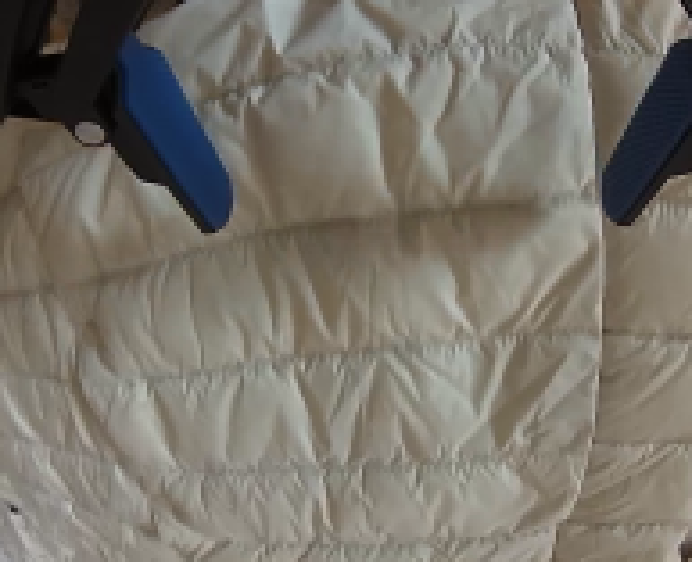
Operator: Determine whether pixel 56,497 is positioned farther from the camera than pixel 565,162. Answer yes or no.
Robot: yes
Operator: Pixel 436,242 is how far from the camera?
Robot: roughly 13.5 cm
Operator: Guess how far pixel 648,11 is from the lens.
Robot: roughly 9.9 cm
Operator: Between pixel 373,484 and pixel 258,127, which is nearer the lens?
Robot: pixel 258,127
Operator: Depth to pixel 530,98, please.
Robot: roughly 11.6 cm
